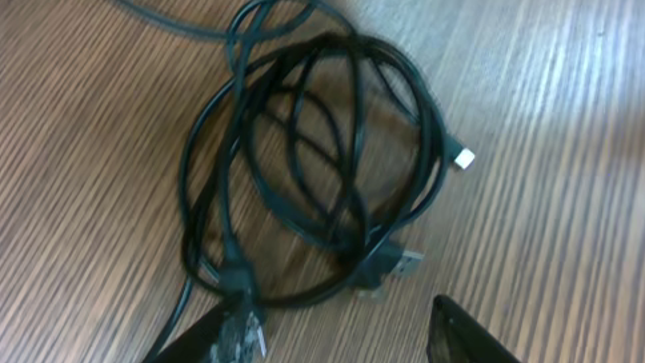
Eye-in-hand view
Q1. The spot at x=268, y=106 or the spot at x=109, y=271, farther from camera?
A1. The spot at x=268, y=106.

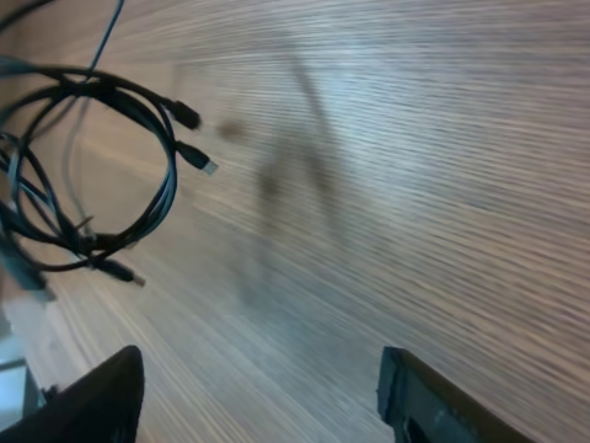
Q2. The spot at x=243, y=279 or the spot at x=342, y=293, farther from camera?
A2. The spot at x=243, y=279.

